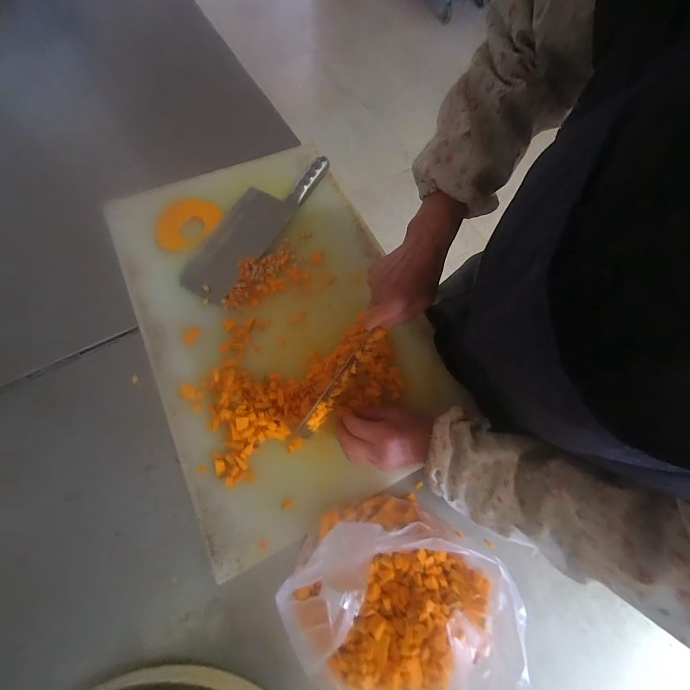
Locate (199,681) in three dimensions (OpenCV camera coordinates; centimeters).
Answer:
(-12.7, 29.3, 26.8)

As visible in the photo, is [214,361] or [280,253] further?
[280,253]

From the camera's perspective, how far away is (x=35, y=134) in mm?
978

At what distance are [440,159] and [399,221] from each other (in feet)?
4.761

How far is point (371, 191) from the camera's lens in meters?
1.684

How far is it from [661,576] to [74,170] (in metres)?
1.633

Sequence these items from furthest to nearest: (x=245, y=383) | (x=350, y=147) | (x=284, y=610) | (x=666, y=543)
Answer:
(x=350, y=147) > (x=245, y=383) > (x=284, y=610) > (x=666, y=543)

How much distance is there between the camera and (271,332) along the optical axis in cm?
43.5

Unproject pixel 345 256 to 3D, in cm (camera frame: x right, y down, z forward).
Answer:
(0.0, -14.1, 48.9)

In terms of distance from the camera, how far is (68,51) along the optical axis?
91.8cm

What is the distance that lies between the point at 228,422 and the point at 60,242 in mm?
1201

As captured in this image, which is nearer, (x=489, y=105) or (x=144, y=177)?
(x=489, y=105)

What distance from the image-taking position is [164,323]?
1.433ft

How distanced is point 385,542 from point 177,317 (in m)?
0.388

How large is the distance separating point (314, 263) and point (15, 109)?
1.193 metres

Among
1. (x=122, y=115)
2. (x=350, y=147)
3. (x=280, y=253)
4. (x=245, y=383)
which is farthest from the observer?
(x=350, y=147)

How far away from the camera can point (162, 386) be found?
1.316 feet

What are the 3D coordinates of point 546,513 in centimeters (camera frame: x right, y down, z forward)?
(17.2, 14.4, 26.3)

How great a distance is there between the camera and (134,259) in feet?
1.535

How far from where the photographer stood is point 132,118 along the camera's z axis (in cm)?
110.4

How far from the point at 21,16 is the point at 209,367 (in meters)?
1.245

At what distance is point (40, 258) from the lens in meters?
1.063

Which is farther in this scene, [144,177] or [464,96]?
[144,177]
